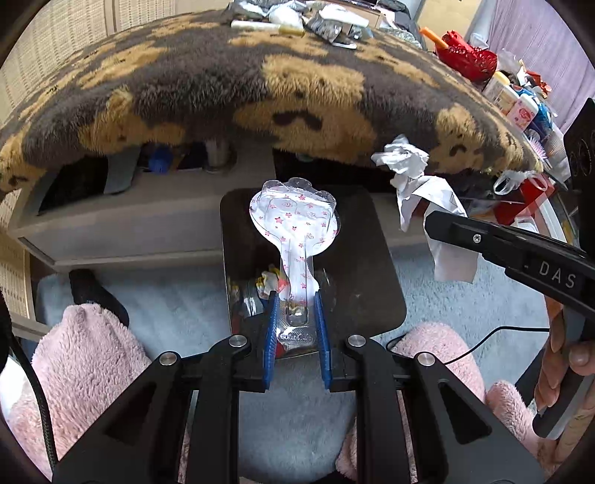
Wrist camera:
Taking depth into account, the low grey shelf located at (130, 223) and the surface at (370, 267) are 35.4cm apart.
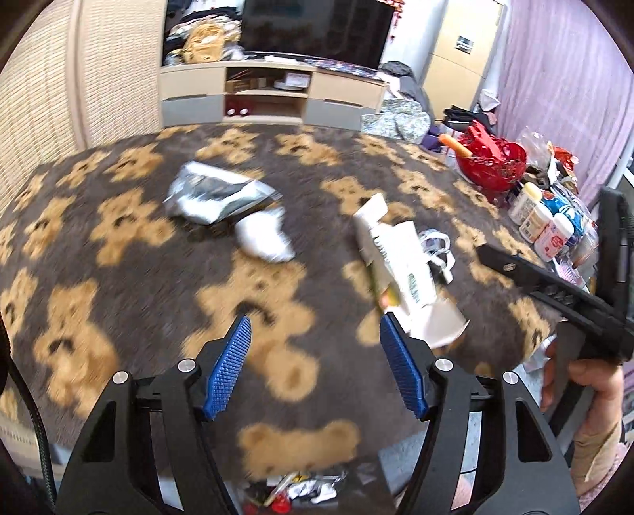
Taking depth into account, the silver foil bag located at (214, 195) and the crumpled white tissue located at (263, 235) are 6.5cm apart.
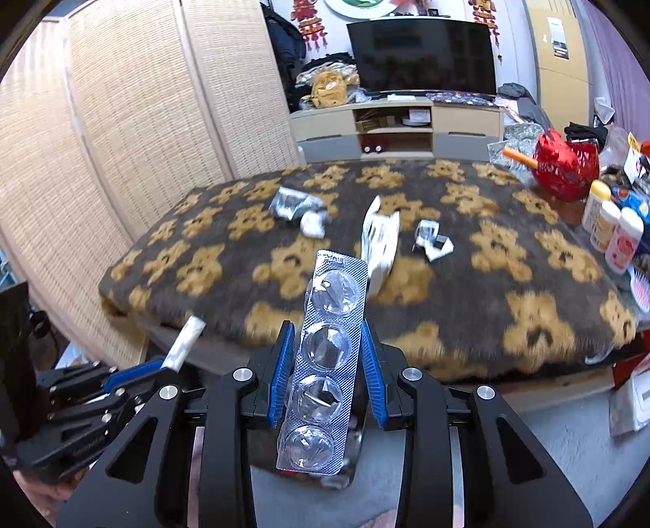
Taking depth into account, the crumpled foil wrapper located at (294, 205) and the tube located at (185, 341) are 31.6cm apart.
